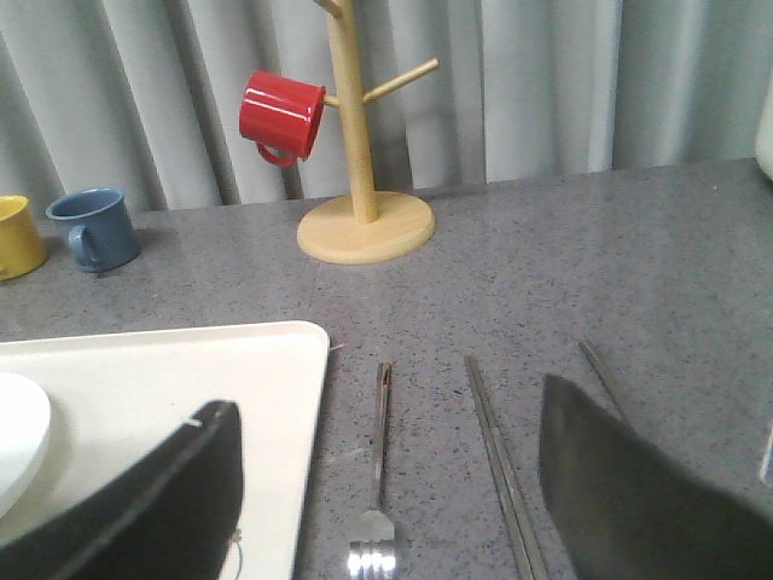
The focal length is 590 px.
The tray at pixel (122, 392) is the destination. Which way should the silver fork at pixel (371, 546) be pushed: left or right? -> Left
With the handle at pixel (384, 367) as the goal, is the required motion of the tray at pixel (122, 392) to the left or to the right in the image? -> Right
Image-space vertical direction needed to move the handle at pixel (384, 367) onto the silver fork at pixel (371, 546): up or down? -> Down
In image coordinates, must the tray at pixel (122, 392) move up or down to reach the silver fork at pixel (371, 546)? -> Down
